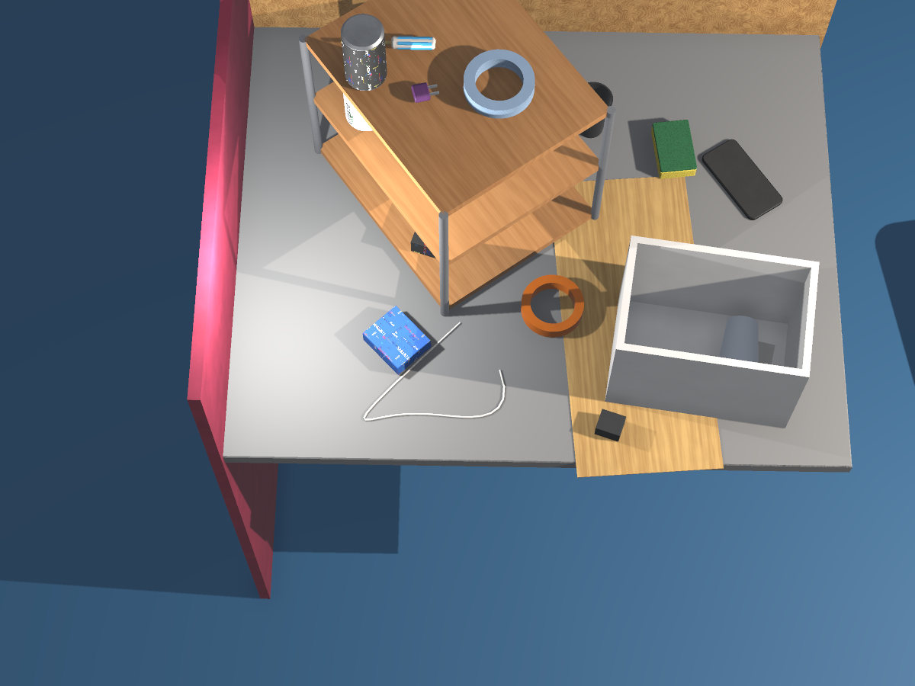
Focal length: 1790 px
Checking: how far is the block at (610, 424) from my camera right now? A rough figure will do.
10 feet
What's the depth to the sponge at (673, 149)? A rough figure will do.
10 feet
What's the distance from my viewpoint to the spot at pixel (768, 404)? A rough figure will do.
9 feet
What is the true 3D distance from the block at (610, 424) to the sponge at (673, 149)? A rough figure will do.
2 feet
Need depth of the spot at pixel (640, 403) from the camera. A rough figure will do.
10 feet
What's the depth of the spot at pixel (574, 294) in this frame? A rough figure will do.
10 feet
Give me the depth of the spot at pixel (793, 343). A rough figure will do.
10 feet
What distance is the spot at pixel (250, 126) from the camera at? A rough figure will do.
10 feet
